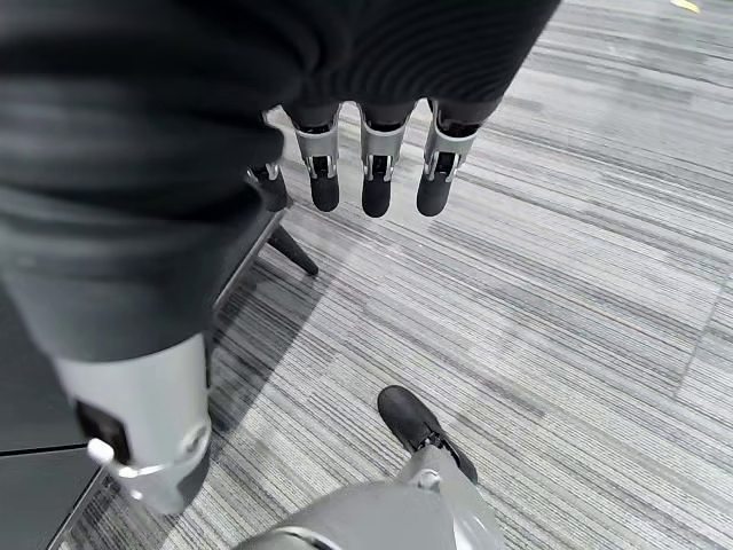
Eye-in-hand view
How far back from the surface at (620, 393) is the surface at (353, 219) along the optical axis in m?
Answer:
0.212
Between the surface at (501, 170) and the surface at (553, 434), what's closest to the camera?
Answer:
surface at (553, 434)
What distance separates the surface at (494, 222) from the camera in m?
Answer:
0.644
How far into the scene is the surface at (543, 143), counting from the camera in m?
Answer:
0.674
